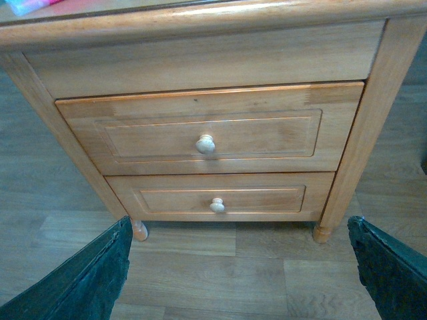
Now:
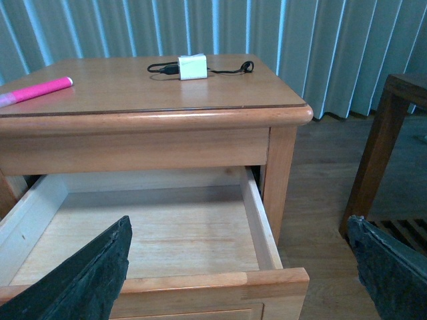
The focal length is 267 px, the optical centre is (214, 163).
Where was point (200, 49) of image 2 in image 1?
out of view
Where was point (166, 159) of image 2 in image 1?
[234, 72]
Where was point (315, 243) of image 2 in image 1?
[389, 178]
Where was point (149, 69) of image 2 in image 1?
out of view
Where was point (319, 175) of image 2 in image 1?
[400, 99]
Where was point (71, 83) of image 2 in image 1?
out of view
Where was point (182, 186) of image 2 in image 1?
hidden
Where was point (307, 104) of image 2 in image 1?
out of view
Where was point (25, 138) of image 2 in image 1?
[65, 50]
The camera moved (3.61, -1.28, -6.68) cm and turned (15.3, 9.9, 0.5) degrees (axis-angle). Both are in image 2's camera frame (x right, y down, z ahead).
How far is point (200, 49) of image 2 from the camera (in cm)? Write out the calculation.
Same point in image 1: out of view, so can't triangulate
Depth by eye ≈ 138.1 cm
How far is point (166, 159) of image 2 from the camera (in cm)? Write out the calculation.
Same point in image 1: (234, 72)
Lens distortion: small
Without the rotation = (234, 72) rotated by (-15.3, -9.9, -0.5) degrees = (187, 147)
Disparity in x = 187 - 166 = 21 px
Pixels from centre = 187 - 214 = -27 px
Depth = (focal length × move right - pixels from centre × move ahead) / disparity = (267 × 3.61 - (-27) × (-6.68)) / 21 = (963.87 - 180.36) / 21 = 783.51 / 21 = 37.3 cm
